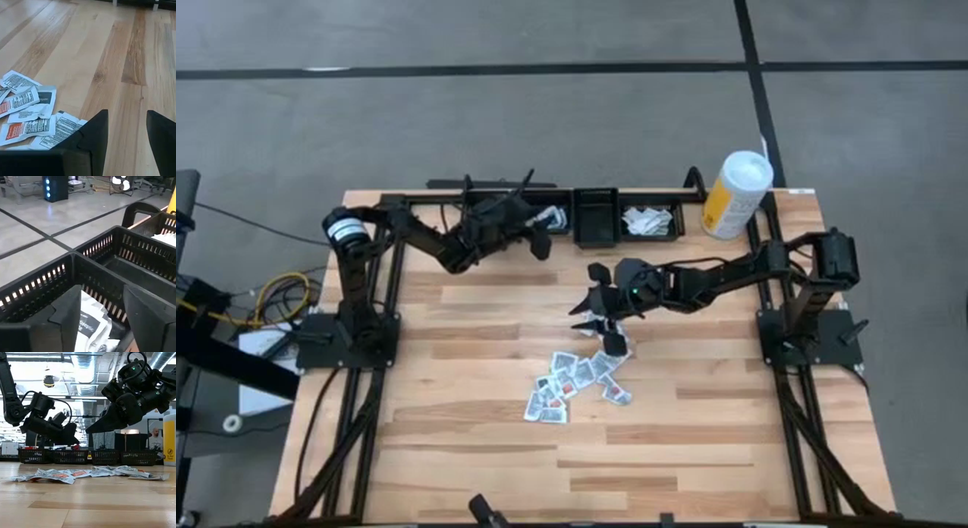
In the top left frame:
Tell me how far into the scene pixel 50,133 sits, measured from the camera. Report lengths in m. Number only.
0.197

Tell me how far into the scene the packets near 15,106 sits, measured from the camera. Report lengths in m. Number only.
0.225

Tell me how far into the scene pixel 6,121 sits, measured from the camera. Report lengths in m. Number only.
0.213

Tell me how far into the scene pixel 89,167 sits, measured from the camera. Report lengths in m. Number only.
0.057

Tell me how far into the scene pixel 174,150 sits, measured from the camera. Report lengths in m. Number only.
0.064

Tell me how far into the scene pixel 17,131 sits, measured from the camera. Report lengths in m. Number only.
0.201

